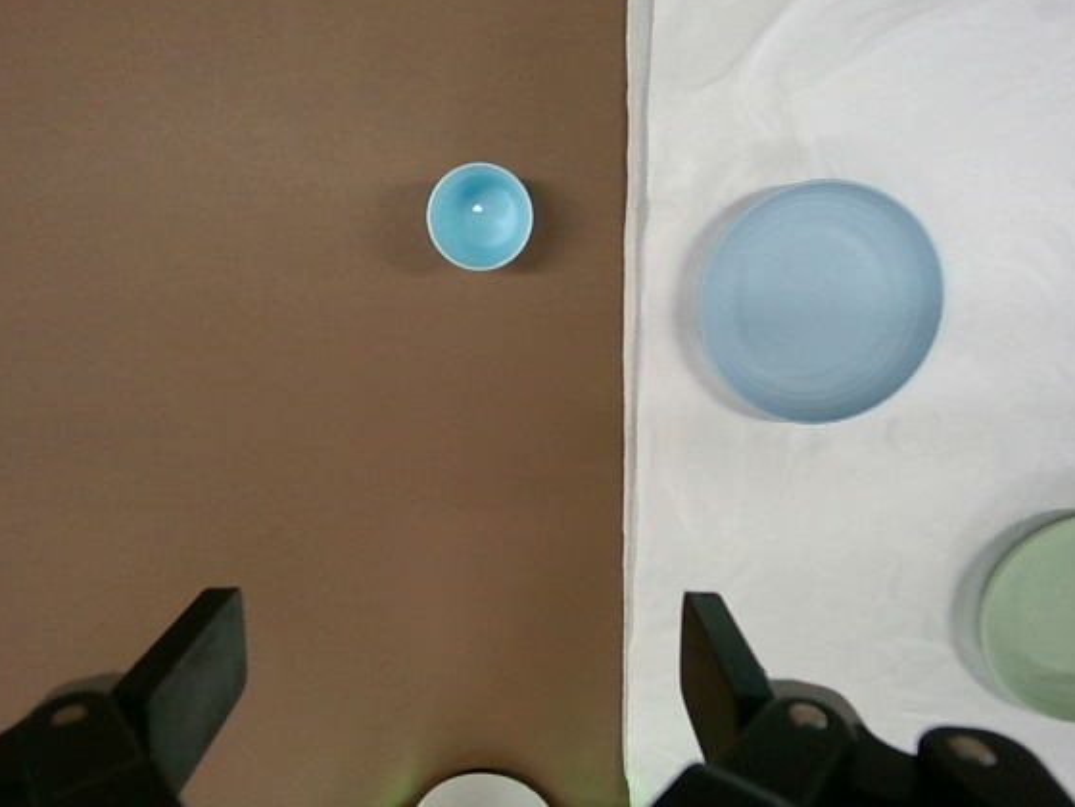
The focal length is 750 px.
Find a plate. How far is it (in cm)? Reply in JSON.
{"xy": [820, 296], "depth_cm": 61.1}
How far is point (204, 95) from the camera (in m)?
0.604
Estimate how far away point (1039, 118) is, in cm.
58.8
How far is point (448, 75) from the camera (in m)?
0.597
